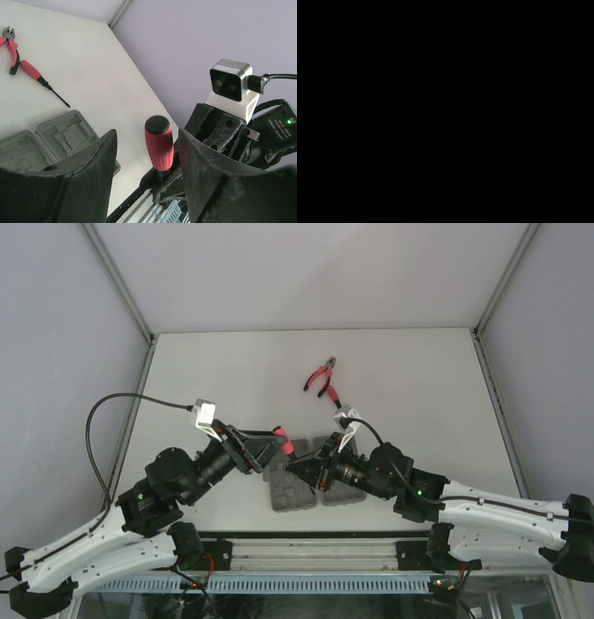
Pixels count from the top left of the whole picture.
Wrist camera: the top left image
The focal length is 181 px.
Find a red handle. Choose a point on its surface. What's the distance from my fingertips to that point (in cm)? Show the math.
Where the fingertips would meet: at (147, 134), depth ≈ 14.9 cm
Red handle: at (159, 143), depth ≈ 13.6 cm
Ahead = object depth - fingertip depth = 13.6 - 14.9 = -1.3 cm
Right of the fingertips ≈ 0.9 cm
Down from the fingertips ≈ 0.5 cm
Total distance = √(ahead² + right² + down²) = √((-1.3)² + 0.9² + 0.5²) = 1.7 cm
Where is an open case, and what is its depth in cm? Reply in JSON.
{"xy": [55, 134], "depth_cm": 42.3}
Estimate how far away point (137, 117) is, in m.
0.672
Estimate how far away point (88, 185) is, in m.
0.079
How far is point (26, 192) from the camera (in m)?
0.045
